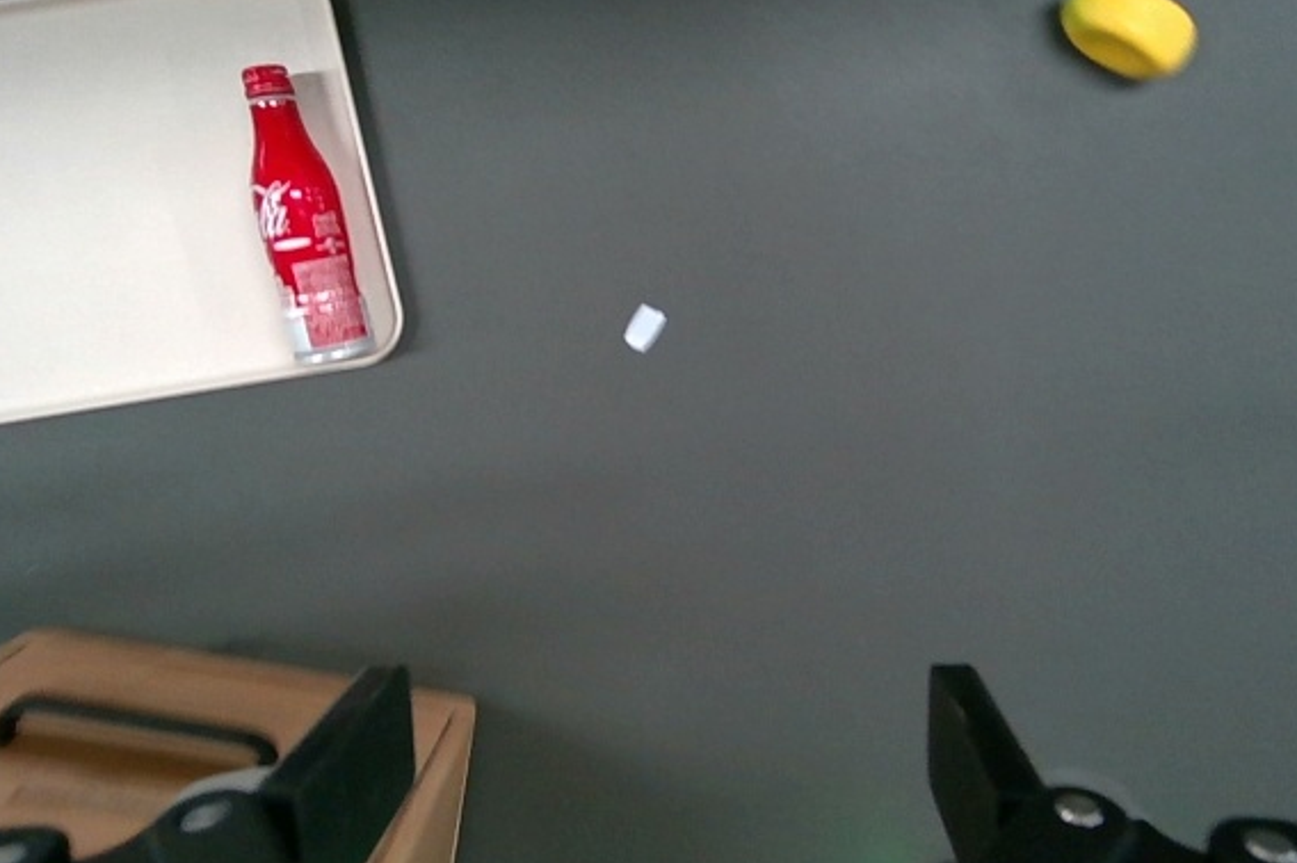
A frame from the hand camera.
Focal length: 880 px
Given the location of the cabinet at (202, 752), the move that brings the scrap at (645, 329) there in camera terms is 27.4 cm left, 27.1 cm down and 7.1 cm back.
direction to move the scrap to reach the bottle, left or right: left
direction to move the scrap to reach the tray at (110, 195), left or right: left
In image terms, the vertical direction the bottle must move to reach the cabinet at (202, 752) is down.
